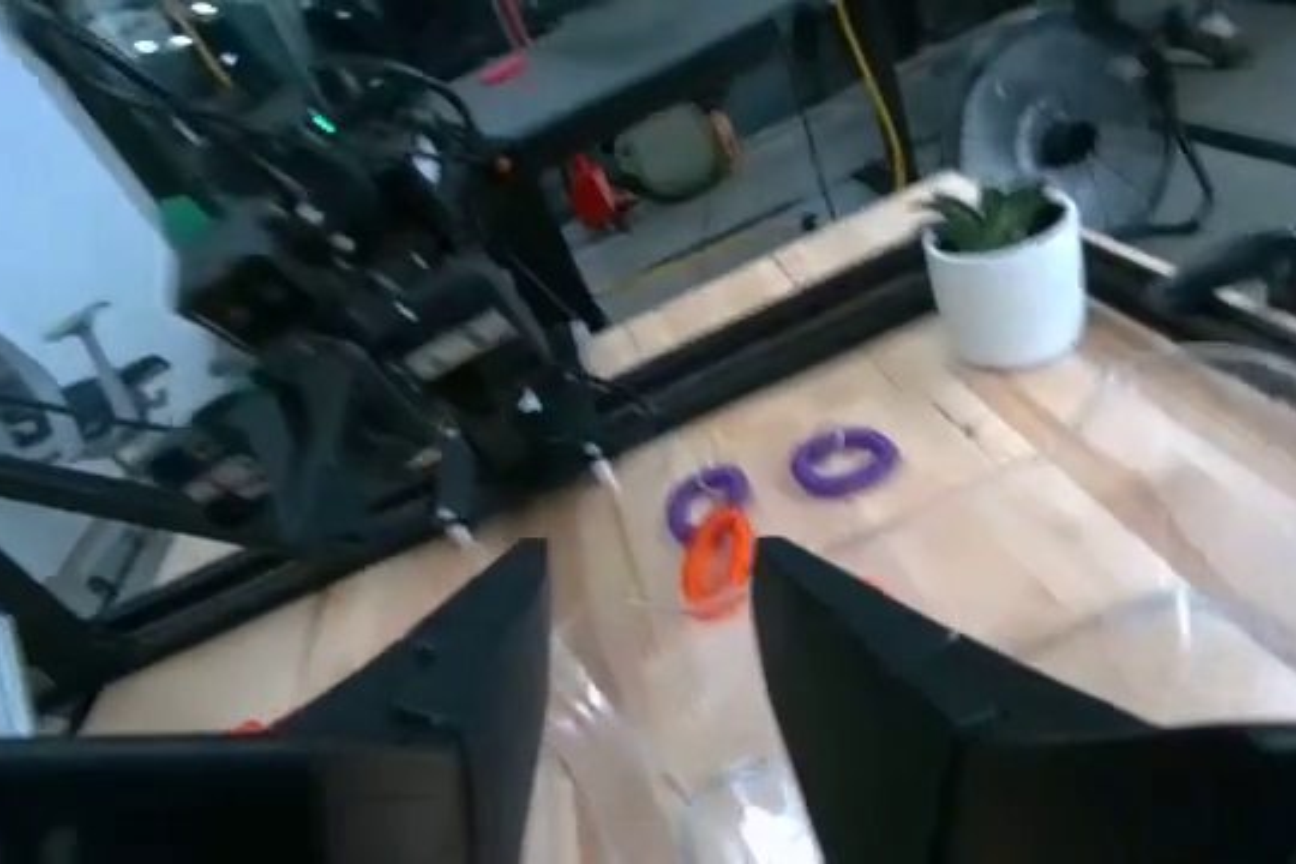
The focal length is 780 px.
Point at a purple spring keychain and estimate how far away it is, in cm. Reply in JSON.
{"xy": [860, 440], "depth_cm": 44.3}
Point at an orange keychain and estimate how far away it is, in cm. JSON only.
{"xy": [711, 596], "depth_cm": 39.8}
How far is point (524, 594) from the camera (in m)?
0.085
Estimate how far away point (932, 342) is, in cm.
49.2
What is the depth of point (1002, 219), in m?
0.417
